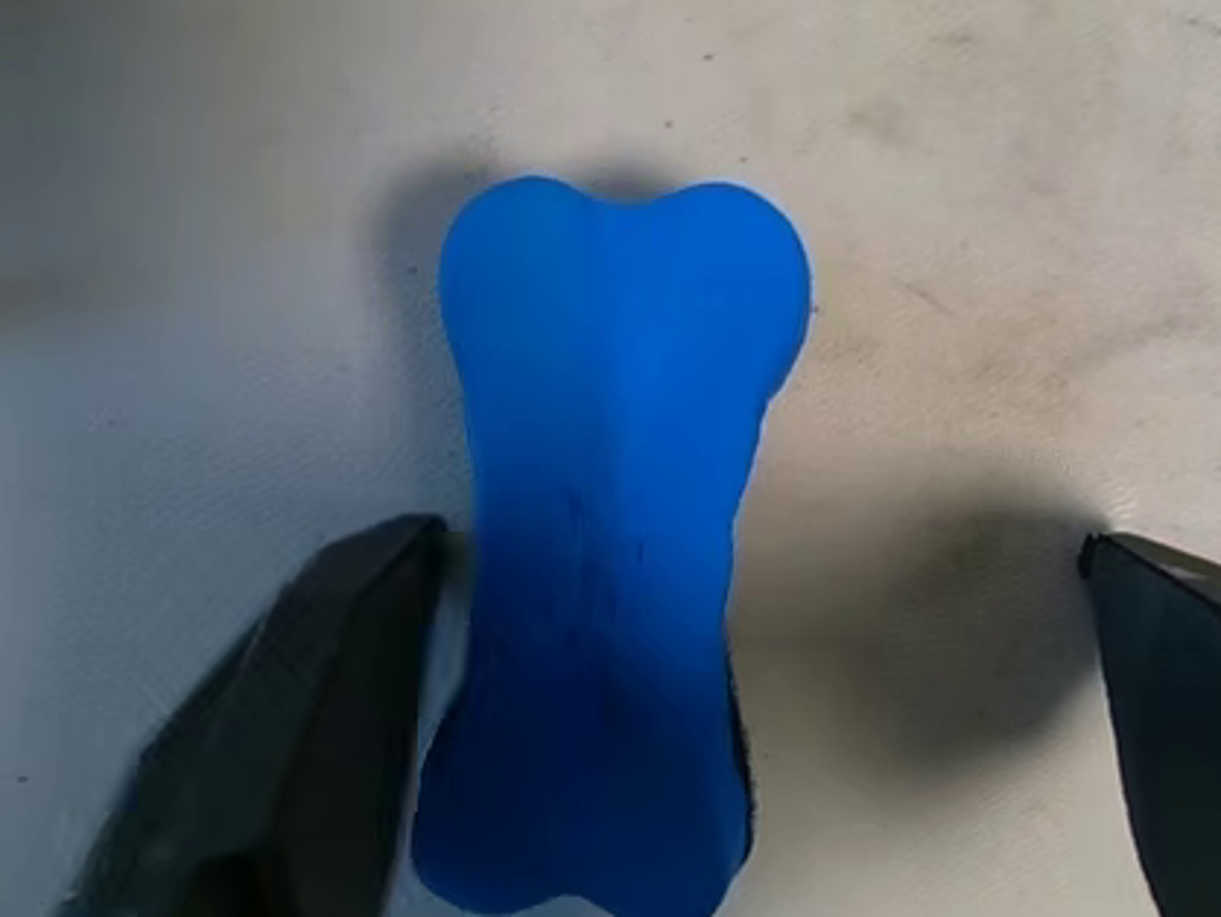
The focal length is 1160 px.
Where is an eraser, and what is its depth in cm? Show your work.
Position in the image: (609, 550)
Opposite edges: (596, 904), (629, 204)
Apparent span = √((629 - 596)² + (904 - 204)²) = 701 px
Physical span ≈ 6.5 cm
Distance = focal length · physical span / apparent span = 1160 · 6.5 / 701 = 10.8 cm
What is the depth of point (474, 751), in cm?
10.8
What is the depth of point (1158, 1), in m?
0.11
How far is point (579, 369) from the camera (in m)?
0.10
